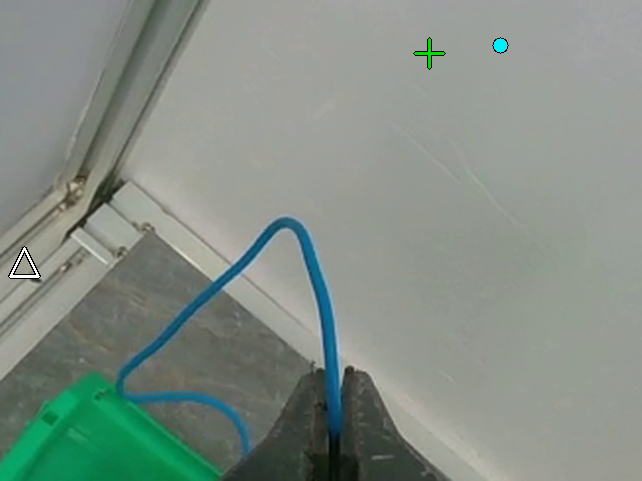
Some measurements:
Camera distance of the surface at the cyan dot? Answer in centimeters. 39.5 cm.
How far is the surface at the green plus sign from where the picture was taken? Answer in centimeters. 41.5 cm.
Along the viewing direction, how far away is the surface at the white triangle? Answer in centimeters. 54.3 cm.
